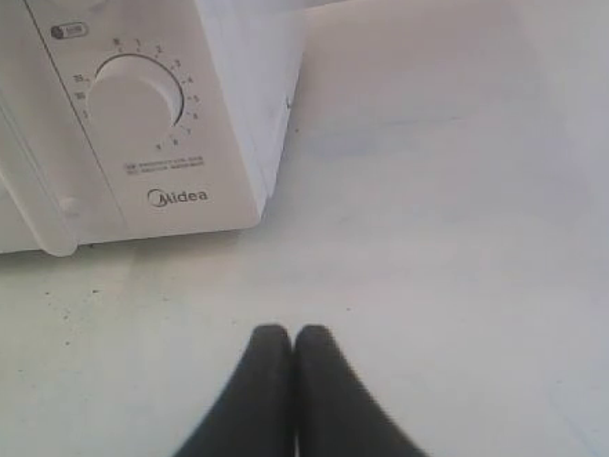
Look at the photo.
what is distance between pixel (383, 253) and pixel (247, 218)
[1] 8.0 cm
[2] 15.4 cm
[1]
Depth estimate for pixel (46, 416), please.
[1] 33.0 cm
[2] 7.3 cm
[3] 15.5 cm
[1]
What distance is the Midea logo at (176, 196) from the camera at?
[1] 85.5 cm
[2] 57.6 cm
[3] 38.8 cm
[3]
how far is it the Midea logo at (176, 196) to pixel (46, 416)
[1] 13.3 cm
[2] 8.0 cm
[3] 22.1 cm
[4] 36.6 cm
[1]
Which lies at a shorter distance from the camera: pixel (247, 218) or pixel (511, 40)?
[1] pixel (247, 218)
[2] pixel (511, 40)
[1]
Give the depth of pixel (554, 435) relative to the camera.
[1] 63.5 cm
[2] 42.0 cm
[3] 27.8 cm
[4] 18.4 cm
[3]
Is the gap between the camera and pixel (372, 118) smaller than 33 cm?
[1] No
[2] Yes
[1]
